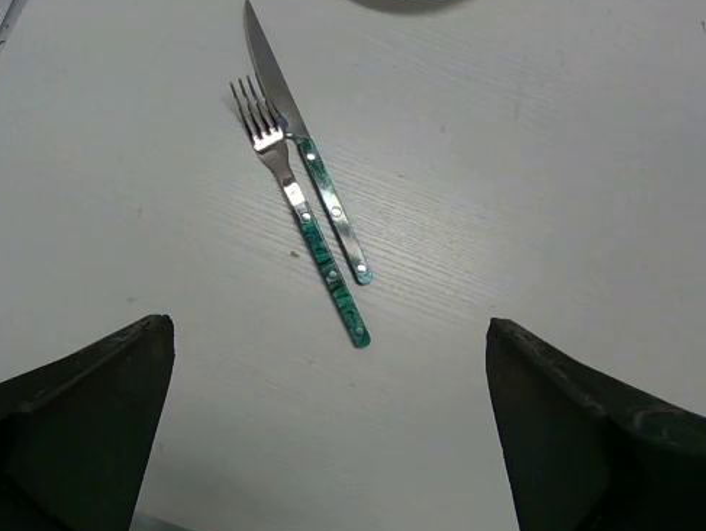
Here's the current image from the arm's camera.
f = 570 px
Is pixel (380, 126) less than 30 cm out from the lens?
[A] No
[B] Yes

[A] No

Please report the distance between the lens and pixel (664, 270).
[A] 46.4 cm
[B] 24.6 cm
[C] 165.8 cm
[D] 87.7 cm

[A] 46.4 cm

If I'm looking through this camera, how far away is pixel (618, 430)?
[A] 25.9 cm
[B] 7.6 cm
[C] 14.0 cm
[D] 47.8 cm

[B] 7.6 cm

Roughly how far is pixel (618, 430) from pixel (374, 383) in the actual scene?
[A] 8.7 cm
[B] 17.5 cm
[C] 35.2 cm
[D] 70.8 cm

[C] 35.2 cm

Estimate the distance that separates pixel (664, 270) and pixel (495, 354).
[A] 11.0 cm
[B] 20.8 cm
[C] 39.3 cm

[C] 39.3 cm

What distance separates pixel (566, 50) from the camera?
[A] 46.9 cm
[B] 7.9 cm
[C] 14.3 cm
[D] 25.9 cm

[A] 46.9 cm

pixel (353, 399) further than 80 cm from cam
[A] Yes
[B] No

[B] No

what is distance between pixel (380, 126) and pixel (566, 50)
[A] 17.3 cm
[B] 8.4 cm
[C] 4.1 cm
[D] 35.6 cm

[A] 17.3 cm

